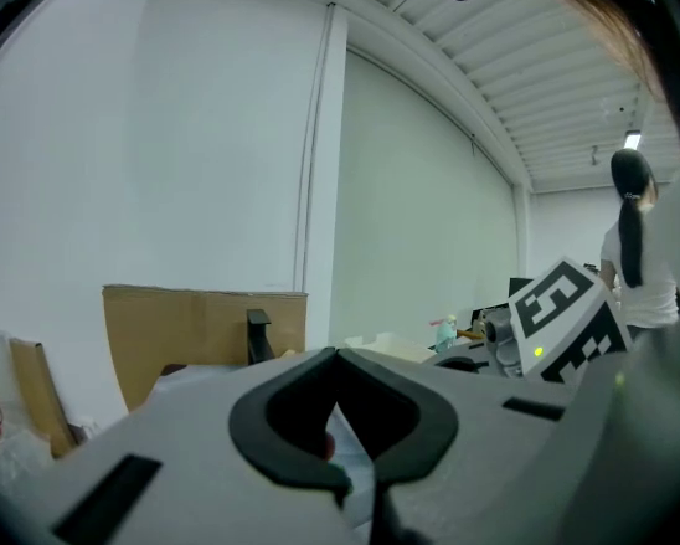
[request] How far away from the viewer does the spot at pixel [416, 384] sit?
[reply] Around 2.7 in.
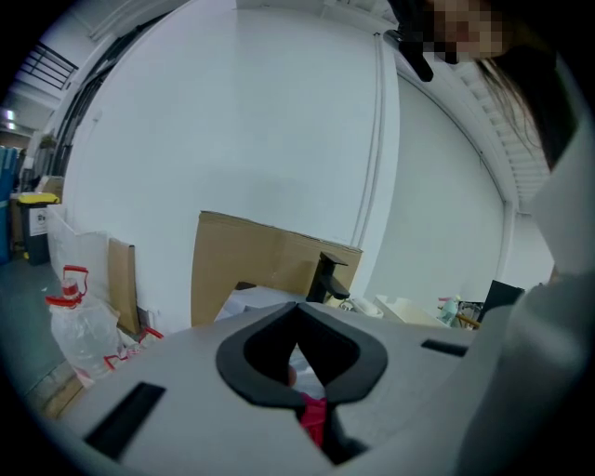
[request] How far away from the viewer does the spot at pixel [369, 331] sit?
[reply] Around 2.4 in.
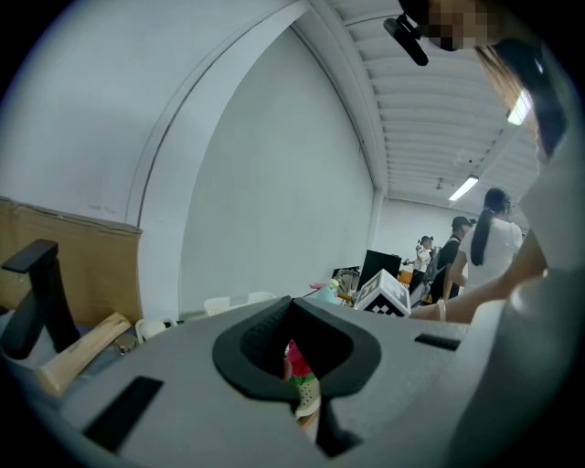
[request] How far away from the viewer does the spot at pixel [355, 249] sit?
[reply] Around 99.8 in.
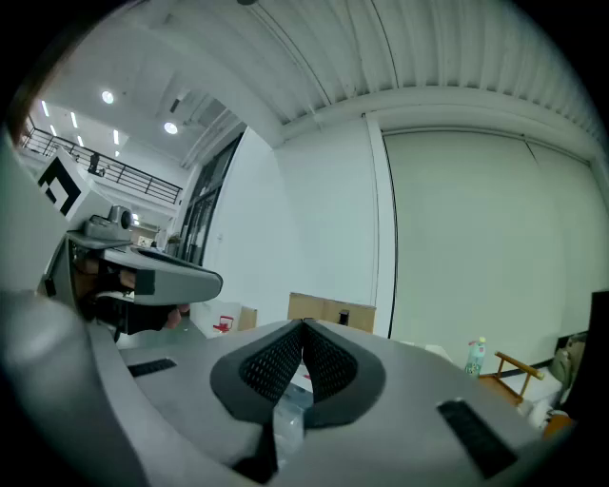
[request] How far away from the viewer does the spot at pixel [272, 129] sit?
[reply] Around 56.3 in.
